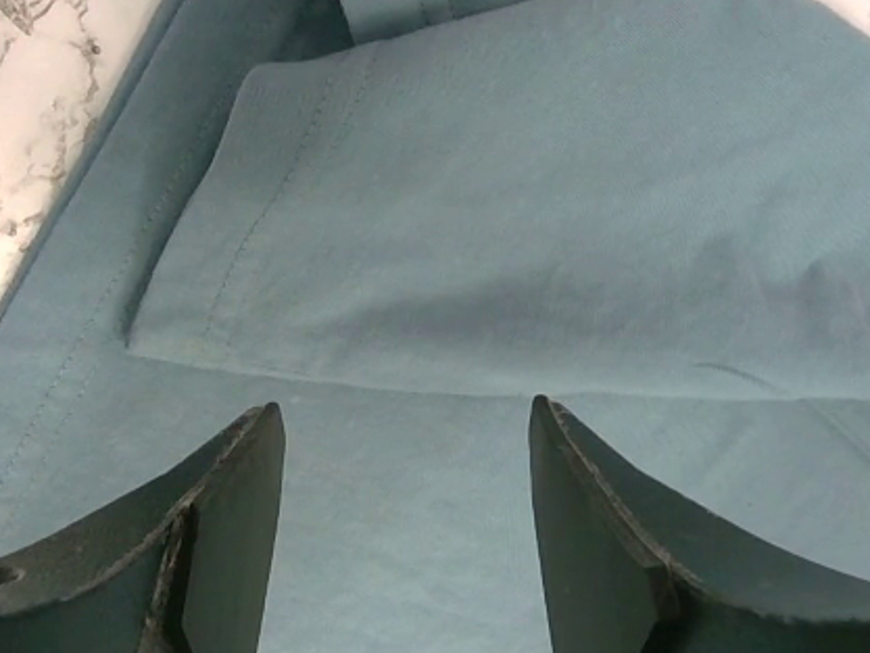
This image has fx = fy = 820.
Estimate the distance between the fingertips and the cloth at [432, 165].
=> Distance is 3 inches.
